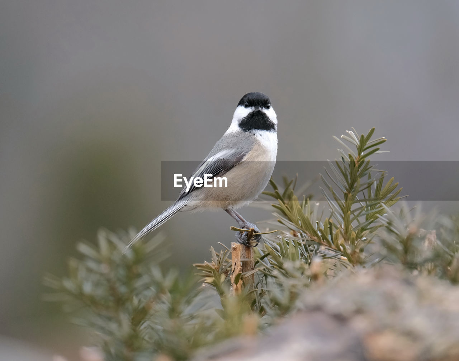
front-most of the chickadee, pixel column 206, row 270: Pixel column 206, row 270
camera proximity pixel column 17, row 306 vs pixel column 431, row 263: Pixel column 431, row 263
distance the chickadee at column 235, row 165 to pixel column 206, row 270: 14.5 centimeters
